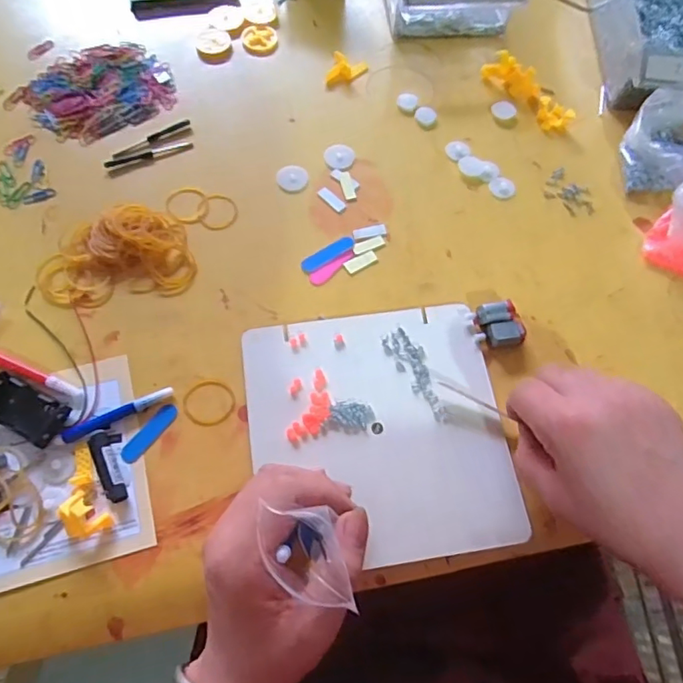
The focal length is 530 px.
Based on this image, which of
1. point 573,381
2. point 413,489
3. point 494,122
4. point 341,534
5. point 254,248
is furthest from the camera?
point 494,122

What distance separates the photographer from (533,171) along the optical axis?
482 mm

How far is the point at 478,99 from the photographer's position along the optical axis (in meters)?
0.515

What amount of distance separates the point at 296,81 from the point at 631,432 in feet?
1.416

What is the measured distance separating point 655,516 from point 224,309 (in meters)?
0.311

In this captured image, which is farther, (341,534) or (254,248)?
(254,248)

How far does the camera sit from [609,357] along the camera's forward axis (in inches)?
16.36

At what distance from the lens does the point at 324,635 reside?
26.9 centimetres

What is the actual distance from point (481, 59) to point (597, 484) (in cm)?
44.5

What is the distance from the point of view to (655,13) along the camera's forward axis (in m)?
0.531

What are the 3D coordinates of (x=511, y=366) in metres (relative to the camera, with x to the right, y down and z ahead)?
(0.130, 0.019, 0.406)

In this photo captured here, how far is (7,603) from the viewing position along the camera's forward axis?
327mm

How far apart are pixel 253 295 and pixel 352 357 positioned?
0.094m

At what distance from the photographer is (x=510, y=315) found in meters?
0.405

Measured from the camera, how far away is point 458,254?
44.7 cm

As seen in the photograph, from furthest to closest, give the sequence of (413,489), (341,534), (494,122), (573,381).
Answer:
(494,122), (413,489), (573,381), (341,534)

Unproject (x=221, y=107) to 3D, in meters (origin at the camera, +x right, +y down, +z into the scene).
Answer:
(-0.113, -0.219, 0.500)

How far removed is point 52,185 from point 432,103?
13.94 inches

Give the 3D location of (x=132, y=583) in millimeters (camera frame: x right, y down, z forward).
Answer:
(-132, 152, 336)

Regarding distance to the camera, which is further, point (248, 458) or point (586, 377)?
point (248, 458)

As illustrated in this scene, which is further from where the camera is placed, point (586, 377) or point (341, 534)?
point (586, 377)

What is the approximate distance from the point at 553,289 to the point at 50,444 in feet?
1.299

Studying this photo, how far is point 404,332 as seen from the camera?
408 mm
